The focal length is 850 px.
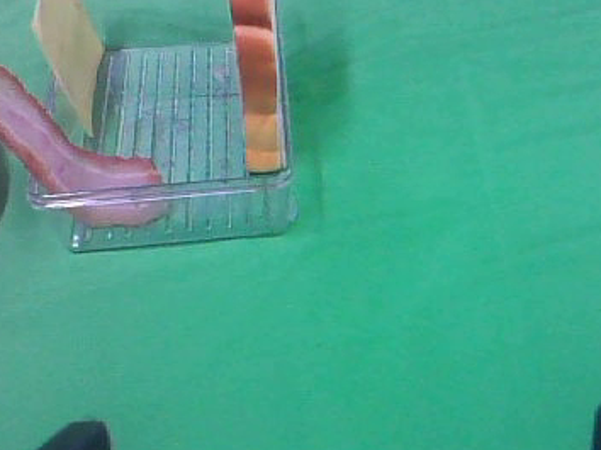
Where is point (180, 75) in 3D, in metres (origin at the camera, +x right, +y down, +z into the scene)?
(-0.077, -0.096, 0.556)

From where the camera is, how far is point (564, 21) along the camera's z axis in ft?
1.870

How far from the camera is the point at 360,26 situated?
1.902 ft

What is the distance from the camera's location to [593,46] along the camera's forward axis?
0.551 metres

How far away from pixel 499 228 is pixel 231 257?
0.476 feet

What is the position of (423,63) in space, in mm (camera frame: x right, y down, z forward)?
(80, -104, 549)

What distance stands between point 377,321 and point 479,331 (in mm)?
50

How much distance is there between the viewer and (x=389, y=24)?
1.901 ft

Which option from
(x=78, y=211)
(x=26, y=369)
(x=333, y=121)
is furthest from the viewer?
(x=333, y=121)

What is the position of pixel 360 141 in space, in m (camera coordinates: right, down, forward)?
(0.036, -0.050, 0.506)

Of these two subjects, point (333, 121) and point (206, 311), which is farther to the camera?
point (333, 121)

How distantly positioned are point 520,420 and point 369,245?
0.124 meters

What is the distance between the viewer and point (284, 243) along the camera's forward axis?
0.457m

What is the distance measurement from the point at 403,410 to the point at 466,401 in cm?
2.9

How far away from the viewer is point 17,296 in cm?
44.5

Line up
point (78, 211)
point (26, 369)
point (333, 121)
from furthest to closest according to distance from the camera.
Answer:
point (333, 121), point (78, 211), point (26, 369)

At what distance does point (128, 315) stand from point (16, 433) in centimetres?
7.6

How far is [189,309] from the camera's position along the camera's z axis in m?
0.433

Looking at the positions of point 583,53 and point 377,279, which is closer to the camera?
point 377,279

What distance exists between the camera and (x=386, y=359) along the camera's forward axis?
405 mm

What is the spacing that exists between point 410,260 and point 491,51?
18.3 centimetres

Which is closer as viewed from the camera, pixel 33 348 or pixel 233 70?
pixel 33 348

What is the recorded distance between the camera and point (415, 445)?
375mm
